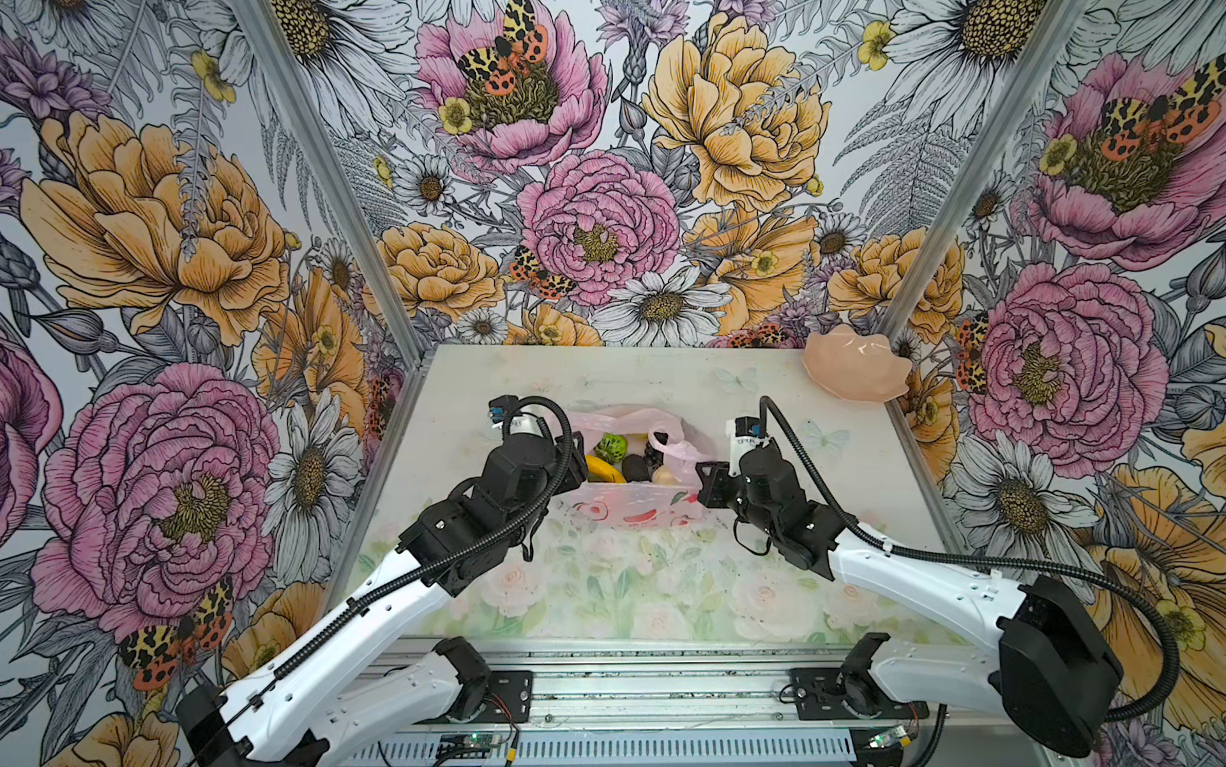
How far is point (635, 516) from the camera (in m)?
0.86
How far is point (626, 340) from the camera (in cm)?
125.6
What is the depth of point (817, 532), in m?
0.60
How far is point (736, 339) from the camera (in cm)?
126.2
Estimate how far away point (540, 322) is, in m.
1.21
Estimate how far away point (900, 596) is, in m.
0.53
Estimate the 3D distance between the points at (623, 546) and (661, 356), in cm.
52.2
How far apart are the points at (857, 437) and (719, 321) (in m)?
0.42
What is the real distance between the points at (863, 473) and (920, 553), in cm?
51.6
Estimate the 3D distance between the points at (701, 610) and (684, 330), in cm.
66.5
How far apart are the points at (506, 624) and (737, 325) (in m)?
0.85
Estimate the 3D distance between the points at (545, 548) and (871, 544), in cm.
57.2
